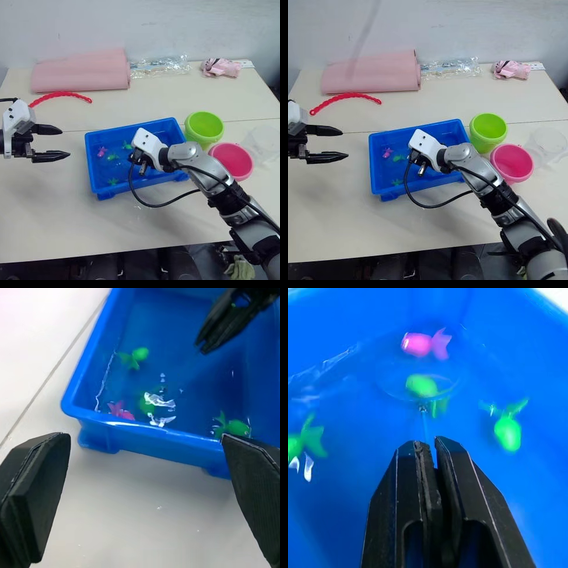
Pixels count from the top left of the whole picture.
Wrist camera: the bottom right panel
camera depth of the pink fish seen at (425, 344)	18.0 cm
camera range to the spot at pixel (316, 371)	16.4 cm
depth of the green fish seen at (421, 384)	16.6 cm
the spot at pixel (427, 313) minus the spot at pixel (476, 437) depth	2.7 cm
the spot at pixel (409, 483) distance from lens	6.4 cm
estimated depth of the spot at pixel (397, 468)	7.1 cm
